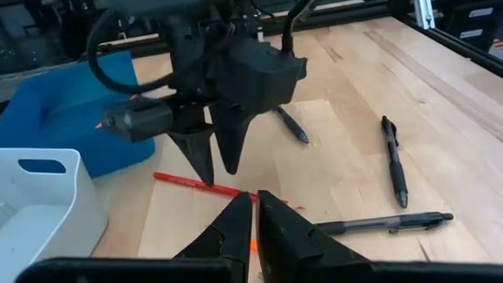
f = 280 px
[request] Which lateral side of the fingertips, as seen in the photo, is the red pencil at (220,187) on?
[reply] left
[request] gripper too close to the black pen at (388,126). which way should it move sideways, left or right?
[reply] left
[request] Should the black pen at (388,126) go down or up in the frame in order to reach the red pencil at (220,187)?
[reply] down
[request] Would the gripper's fingertips be short of the black pen at (388,126) after a 54 cm push forward?
[reply] No.
